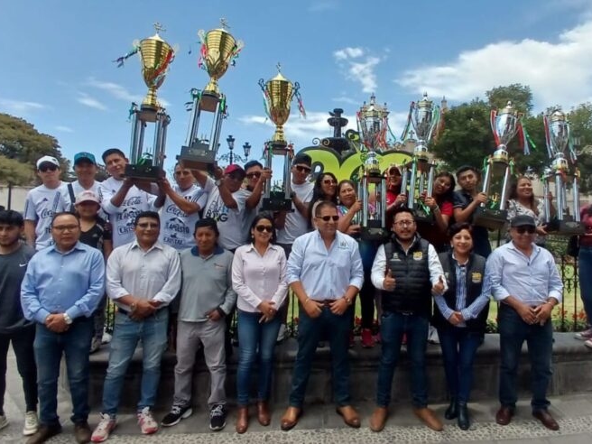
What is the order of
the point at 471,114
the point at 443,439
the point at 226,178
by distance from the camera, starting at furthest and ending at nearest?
1. the point at 471,114
2. the point at 226,178
3. the point at 443,439

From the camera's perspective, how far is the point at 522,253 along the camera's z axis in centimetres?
358

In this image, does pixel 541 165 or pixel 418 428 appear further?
pixel 541 165

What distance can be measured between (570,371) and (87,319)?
4645 mm

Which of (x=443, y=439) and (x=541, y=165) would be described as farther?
(x=541, y=165)

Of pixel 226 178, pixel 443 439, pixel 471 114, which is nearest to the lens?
pixel 443 439

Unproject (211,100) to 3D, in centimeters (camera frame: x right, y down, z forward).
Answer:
(-82, -119, 407)

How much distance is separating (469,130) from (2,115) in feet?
114

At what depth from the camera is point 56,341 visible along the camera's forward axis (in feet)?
10.7

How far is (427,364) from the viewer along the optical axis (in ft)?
13.3

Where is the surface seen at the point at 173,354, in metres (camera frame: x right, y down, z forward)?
(-1.14, 1.23, 3.88)

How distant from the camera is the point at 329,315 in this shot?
3.49m

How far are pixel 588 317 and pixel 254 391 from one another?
11.8ft

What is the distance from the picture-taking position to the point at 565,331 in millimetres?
4974

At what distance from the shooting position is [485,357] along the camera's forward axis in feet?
13.4

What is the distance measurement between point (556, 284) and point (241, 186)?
3049 millimetres

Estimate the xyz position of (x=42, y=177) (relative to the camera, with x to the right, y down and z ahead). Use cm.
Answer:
(-251, -44, 415)

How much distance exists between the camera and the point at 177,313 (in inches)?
150

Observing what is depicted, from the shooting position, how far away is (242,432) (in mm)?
3485

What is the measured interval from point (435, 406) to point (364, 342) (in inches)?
35.3

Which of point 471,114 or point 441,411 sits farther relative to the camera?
point 471,114

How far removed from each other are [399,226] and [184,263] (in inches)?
75.1

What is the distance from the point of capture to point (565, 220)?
402cm
